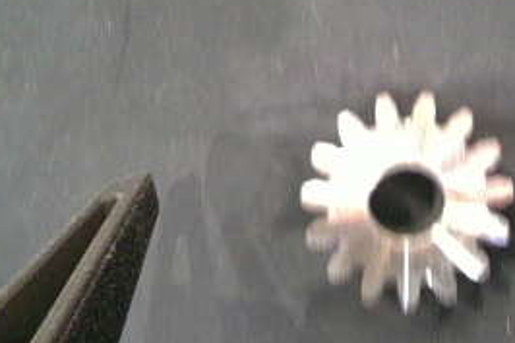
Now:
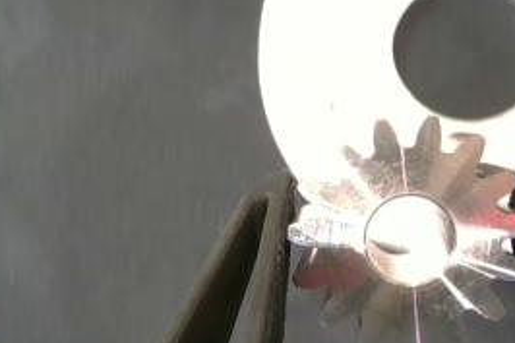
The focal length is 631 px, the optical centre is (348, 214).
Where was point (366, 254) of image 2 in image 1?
moved
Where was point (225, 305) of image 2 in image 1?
on the gripper
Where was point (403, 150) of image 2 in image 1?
moved
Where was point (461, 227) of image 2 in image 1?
moved
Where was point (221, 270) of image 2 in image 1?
on the gripper
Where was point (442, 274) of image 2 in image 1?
moved
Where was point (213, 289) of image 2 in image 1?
on the gripper
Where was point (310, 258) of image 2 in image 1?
on the gripper
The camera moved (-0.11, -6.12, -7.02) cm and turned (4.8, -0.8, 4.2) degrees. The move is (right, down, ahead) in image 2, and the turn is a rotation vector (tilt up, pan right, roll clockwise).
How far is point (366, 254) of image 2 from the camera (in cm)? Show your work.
In image 1: it moved, so can't triangulate
Depth ≈ 10.6 cm
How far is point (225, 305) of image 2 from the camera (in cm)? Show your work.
In image 1: it moves with the camera, so can't triangulate
Depth ≈ 9.4 cm
